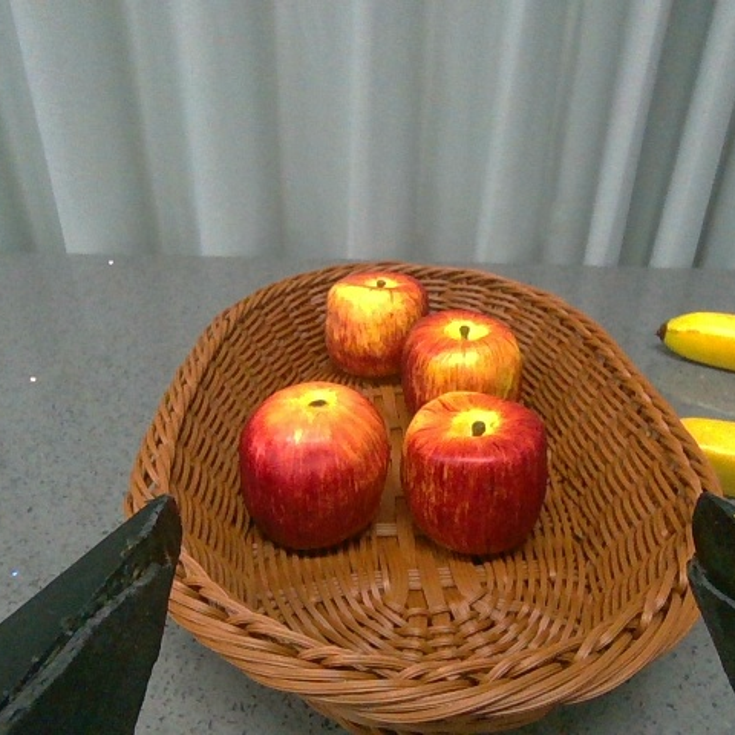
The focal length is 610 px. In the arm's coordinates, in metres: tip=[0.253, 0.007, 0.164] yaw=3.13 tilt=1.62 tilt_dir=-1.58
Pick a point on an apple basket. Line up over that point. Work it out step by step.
Apple basket: pixel (418, 674)
Where the gripper would land: below the picture
Offset right in the picture ≈ 0.006 m
Offset up in the picture ≈ 0.030 m
Picture right, in the arm's axes = (cos(yaw), sin(yaw)) = (cos(3.13), sin(3.13)) = (-1.000, 0.012)
Picture up, in the arm's axes = (-sin(yaw), cos(yaw)) = (-0.012, -1.000)
Move = offset right × picture right + offset up × picture up = 0.006 × (-1.000, 0.012) + 0.030 × (-0.012, -1.000) = (-0.006, -0.030) m
New position = tip + move = (0.253, 0.007) + (-0.006, -0.030) = (0.247, -0.023) m
Distance to move = √((-0.006)² + (-0.030)²) = 0.031 m
Lined up to begin with (within 0.02 m)? 0.031 ≥ 0.02, so no
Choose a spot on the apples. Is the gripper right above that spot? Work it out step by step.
Apples: pixel (472, 467)
Where the gripper would land: below the picture
Offset right in the picture ≈ 0.034 m
Offset up in the picture ≈ 0.121 m
Picture right, in the arm's axes = (cos(yaw), sin(yaw)) = (cos(3.13), sin(3.13)) = (-1.000, 0.012)
Picture up, in the arm's axes = (-sin(yaw), cos(yaw)) = (-0.012, -1.000)
Move = offset right × picture right + offset up × picture up = 0.034 × (-1.000, 0.012) + 0.121 × (-0.012, -1.000) = (-0.035, -0.121) m
New position = tip + move = (0.253, 0.007) + (-0.035, -0.121) = (0.218, -0.114) m
Distance to move = √((-0.035)² + (-0.121)²) = 0.126 m
Lined up (within 0.02 m)? 0.126 ≥ 0.02, so no
